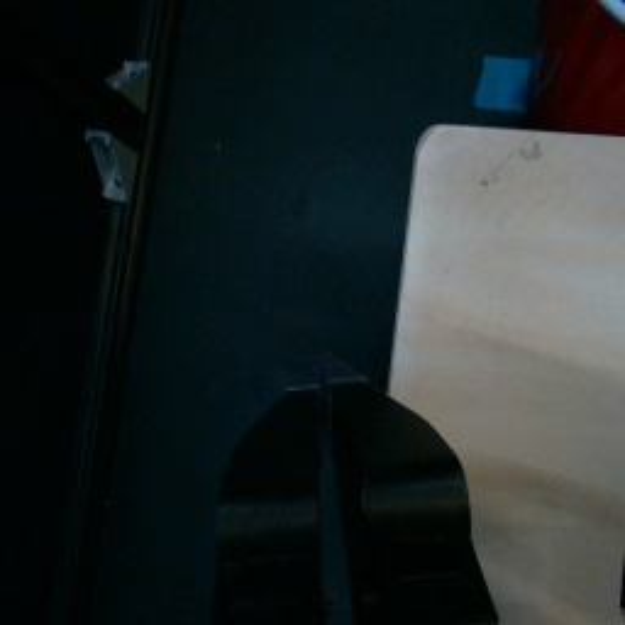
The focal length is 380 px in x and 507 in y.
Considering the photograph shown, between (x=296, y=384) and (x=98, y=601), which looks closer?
(x=296, y=384)

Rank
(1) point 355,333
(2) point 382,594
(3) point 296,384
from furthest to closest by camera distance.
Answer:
(1) point 355,333 → (3) point 296,384 → (2) point 382,594

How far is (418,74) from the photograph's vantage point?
0.296 metres

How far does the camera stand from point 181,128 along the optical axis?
1.108 feet

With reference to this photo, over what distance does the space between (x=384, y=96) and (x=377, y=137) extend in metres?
0.026

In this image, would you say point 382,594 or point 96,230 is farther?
point 96,230

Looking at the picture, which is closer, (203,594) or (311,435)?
(311,435)

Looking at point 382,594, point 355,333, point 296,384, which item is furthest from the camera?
point 355,333

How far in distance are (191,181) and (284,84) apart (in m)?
0.102

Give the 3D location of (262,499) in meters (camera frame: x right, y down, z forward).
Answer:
(-0.010, 0.026, 0.071)

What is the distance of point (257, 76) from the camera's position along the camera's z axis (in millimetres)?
325

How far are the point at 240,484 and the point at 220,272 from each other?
10.42 inches

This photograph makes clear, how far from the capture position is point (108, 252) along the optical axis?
13.20 inches

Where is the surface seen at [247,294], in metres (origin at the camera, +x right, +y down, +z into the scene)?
(-0.056, -0.014, 0.318)

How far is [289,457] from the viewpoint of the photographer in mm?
80

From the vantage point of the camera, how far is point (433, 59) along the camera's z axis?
0.294 meters

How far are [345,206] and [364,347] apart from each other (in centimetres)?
8.5

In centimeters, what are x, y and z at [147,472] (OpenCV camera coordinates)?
(-14.8, 10.3, 33.4)

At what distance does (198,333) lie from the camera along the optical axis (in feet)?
1.071

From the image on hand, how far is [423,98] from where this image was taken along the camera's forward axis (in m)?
0.294

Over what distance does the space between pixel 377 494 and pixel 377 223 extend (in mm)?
240

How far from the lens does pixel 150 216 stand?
33.9cm

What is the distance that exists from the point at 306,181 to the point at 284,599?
0.893 feet
